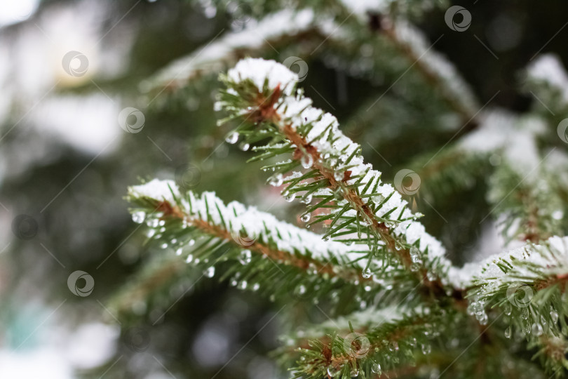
How much distance separates the camera from the snow-covered branch near x=326, y=165? Use cm.
20.9
What distance is point x=445, y=313 from the camera at? Use cm.
24.9
Is it point x=279, y=1 or the conifer sprig near x=259, y=247 that's closer to the camera?
conifer sprig near x=259, y=247
distance camera point x=282, y=3
Use cm.
34.0
Quick one: depth of point x=155, y=216? Use cm.
24.1
What's the spatial distance between the snow-covered branch near x=326, y=165 and the conifer sprig near x=259, y=247? Use cm.
5.5
